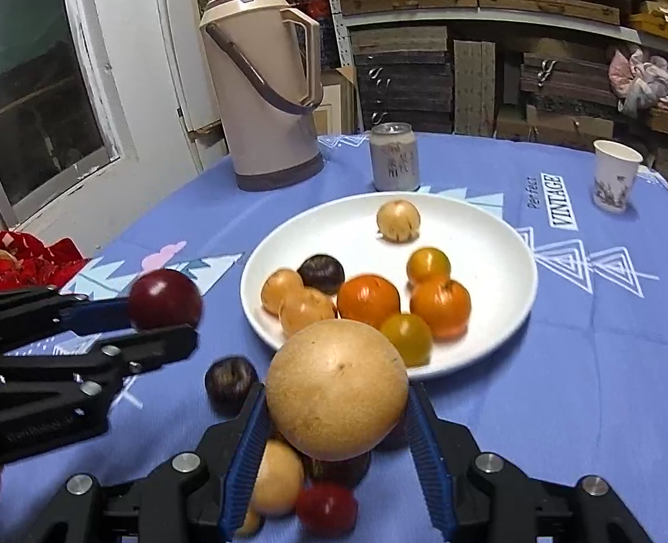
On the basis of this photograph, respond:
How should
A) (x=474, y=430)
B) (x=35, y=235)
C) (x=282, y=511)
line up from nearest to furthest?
1. (x=282, y=511)
2. (x=474, y=430)
3. (x=35, y=235)

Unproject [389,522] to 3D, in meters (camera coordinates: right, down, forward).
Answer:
(0.031, 0.139, 0.168)

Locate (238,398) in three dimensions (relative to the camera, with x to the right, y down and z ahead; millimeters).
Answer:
(-67, 88, 241)

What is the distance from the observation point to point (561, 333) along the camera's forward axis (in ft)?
0.84

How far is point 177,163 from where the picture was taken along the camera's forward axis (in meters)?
1.52

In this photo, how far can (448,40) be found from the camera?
3.818ft

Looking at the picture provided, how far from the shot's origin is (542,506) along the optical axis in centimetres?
5.8

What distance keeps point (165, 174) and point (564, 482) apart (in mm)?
1695

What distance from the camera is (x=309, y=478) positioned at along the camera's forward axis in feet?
0.62

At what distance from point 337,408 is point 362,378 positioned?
0.038 ft

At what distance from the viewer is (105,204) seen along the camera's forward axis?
4.142ft

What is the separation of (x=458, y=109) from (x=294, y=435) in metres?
1.49

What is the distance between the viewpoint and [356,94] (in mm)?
1428

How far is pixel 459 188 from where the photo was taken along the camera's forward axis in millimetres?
486

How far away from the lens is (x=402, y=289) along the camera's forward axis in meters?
0.33

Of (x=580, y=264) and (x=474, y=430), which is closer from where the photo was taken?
(x=474, y=430)

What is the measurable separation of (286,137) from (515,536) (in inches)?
22.71

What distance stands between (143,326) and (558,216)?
0.46m

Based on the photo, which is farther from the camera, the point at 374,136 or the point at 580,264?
the point at 374,136

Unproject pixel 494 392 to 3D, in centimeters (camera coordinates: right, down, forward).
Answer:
(11.1, 8.2, 22.7)

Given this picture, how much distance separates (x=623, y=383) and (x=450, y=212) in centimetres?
25.0

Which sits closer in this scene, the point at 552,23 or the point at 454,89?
the point at 552,23

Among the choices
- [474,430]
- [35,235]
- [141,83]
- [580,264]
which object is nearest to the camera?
[474,430]
